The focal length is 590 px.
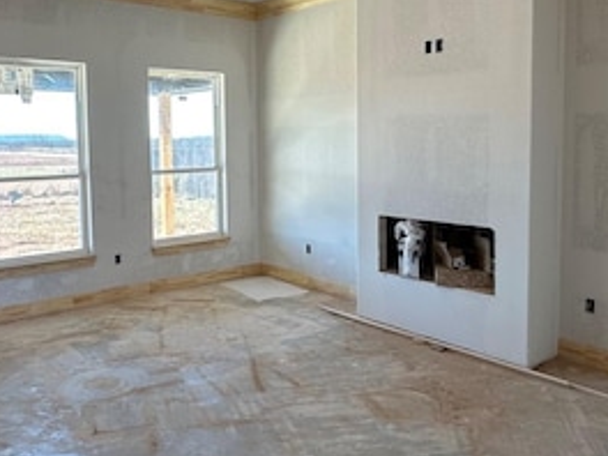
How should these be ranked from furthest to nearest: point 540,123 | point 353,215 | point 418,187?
point 353,215, point 418,187, point 540,123

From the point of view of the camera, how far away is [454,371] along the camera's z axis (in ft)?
13.4

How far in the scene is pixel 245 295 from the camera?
6018 millimetres

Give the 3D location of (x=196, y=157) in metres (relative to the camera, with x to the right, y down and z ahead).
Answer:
(-1.19, -0.79, 6.46)

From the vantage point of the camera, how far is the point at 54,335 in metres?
4.86

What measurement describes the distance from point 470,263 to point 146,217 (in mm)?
3221

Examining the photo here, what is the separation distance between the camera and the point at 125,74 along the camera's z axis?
18.5ft

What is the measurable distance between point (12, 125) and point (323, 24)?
121 inches

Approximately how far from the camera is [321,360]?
4.30 m

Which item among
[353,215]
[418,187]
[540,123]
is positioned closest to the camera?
[540,123]

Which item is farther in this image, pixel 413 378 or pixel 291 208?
pixel 291 208

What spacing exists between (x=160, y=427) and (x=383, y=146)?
2.69 metres

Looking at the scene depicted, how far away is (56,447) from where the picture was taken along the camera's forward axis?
3.13 meters

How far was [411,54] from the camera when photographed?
4.49 m

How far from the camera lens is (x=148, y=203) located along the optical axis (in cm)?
598

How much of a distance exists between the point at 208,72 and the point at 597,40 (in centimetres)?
381

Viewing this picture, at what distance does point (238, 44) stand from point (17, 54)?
2.35 meters

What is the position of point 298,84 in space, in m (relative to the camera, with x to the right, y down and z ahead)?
(-0.07, -1.54, 6.18)

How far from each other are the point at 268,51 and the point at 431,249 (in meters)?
3.10

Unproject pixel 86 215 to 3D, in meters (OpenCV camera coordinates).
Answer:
(-2.10, -0.14, 5.64)

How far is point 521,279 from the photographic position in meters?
4.05

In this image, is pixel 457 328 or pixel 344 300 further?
pixel 344 300

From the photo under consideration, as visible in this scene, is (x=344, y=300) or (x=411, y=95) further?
(x=344, y=300)
